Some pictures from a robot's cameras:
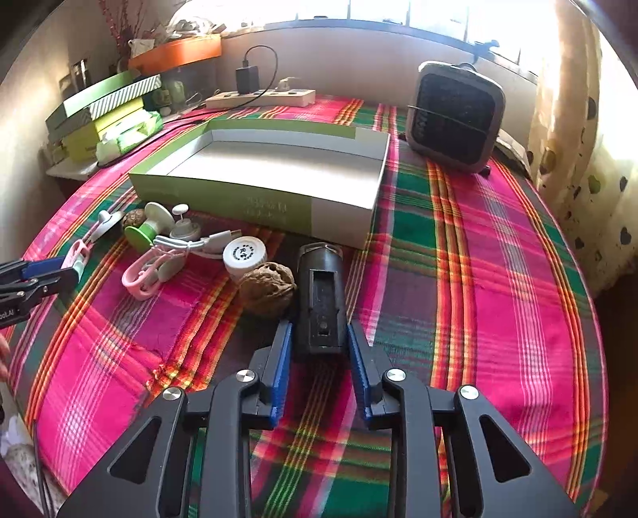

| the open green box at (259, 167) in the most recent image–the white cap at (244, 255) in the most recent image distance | 14 cm. |
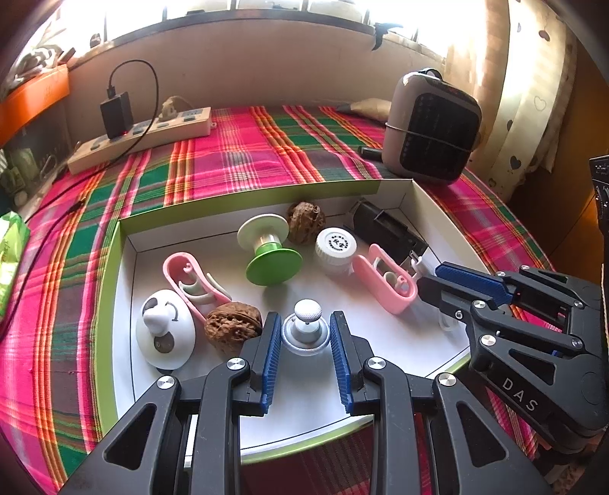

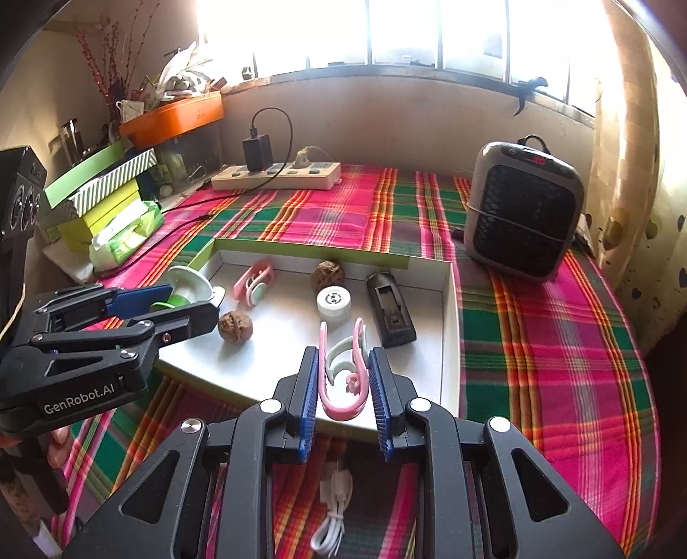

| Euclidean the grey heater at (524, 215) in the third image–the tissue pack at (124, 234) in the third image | 51 cm. |
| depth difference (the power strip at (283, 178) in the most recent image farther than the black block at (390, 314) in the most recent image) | 22 cm. |
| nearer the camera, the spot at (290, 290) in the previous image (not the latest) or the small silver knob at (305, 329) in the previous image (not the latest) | The small silver knob at (305, 329) in the previous image (not the latest). |
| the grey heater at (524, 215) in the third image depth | 20 cm. |
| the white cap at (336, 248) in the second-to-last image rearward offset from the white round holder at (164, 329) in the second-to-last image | 5 cm. |
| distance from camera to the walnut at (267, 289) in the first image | 12 cm. |
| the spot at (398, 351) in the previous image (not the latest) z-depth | 13 cm. |
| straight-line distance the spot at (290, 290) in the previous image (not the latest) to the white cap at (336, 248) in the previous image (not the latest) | 4 cm. |
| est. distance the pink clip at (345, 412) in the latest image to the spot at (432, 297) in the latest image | 16 cm. |
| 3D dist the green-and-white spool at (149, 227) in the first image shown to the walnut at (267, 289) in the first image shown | 11 cm. |
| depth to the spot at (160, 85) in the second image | 30 cm. |
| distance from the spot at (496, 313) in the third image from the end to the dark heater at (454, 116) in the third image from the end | 22 cm. |
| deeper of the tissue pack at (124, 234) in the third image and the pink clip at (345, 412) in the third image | The tissue pack. |
